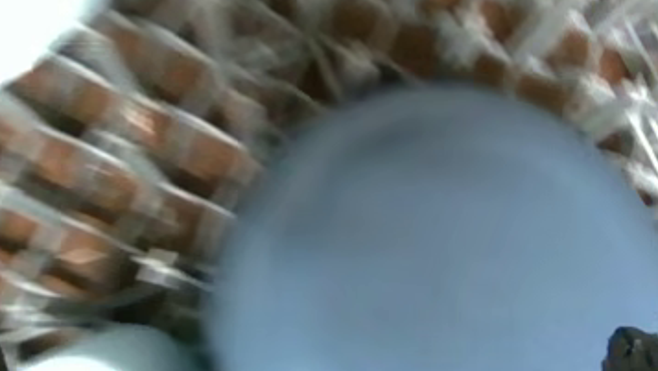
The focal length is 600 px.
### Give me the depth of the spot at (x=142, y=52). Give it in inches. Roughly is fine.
About 13 inches.

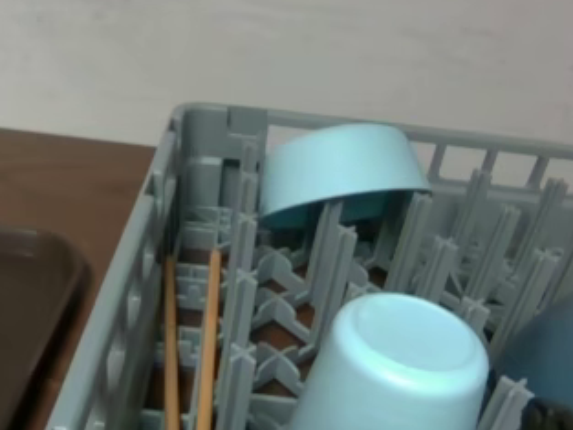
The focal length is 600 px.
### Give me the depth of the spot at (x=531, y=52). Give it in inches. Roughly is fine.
About 23 inches.

